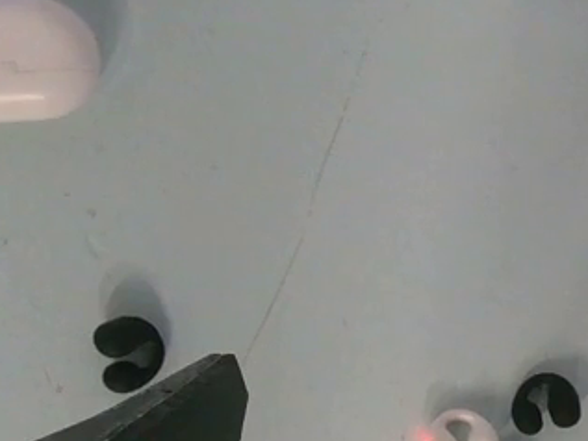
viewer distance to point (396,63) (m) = 0.297
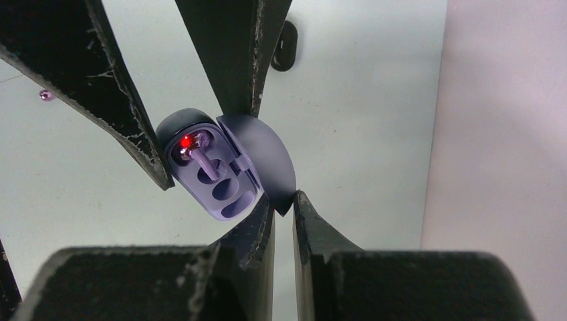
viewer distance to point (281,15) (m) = 0.093
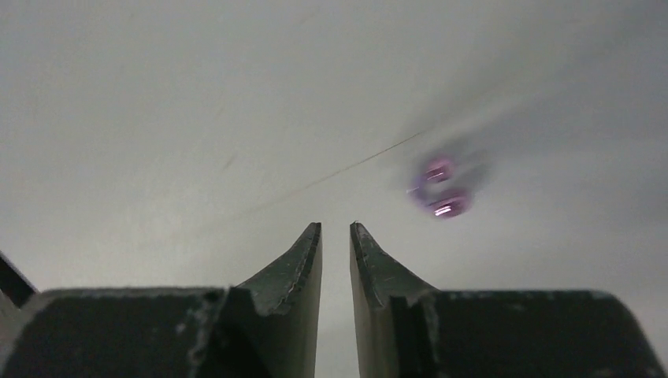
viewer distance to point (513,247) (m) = 0.183
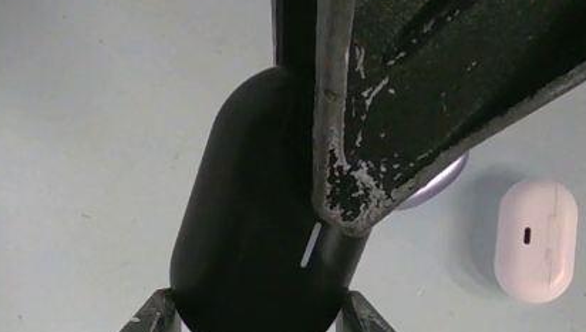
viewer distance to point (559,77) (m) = 0.102
